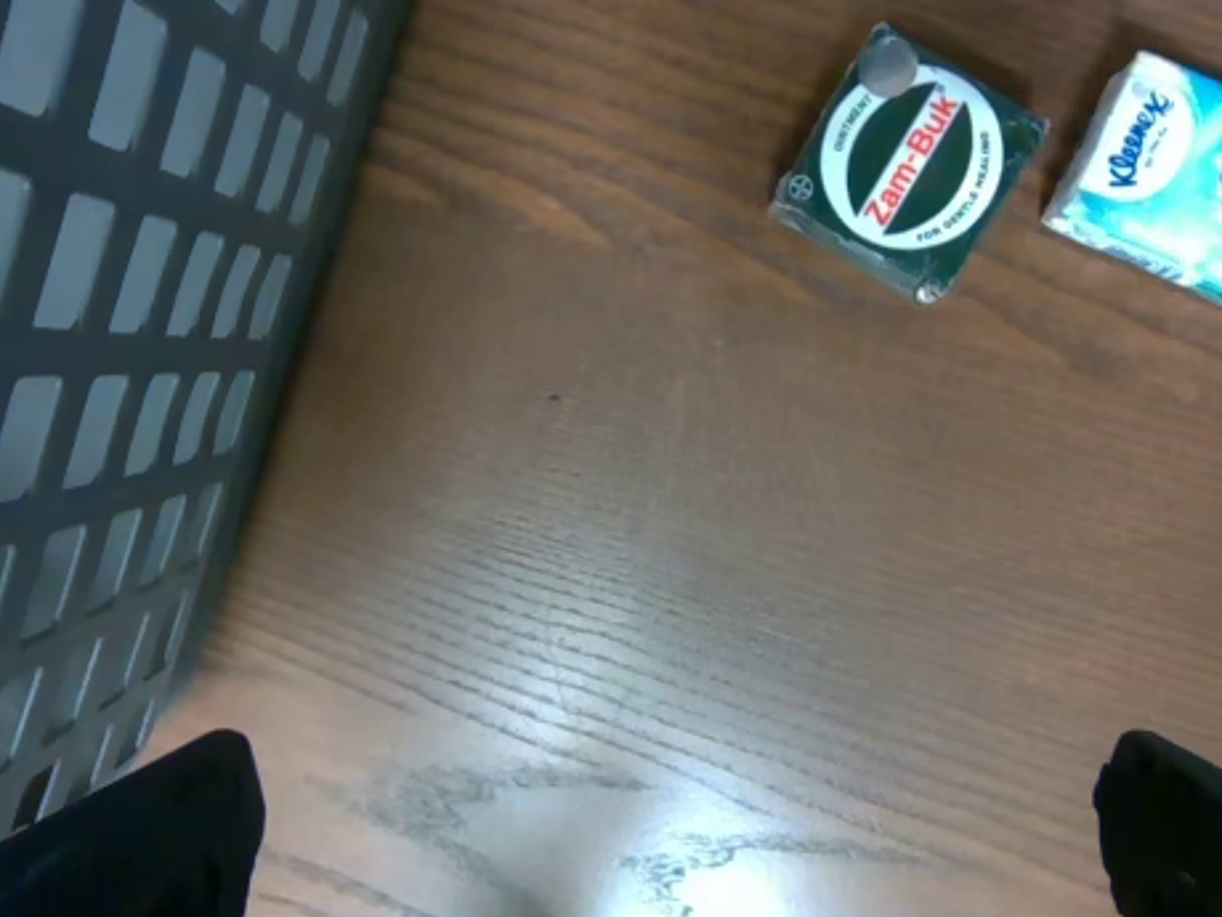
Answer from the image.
Compared with the Kleenex pack, is the green Zam-Buk tin seen at (904, 176) further right or left in the photo?

left

Is the green Zam-Buk tin seen at (904, 176) too wide to fit in a gripper that opens to 10 cm? (yes/no)

No.

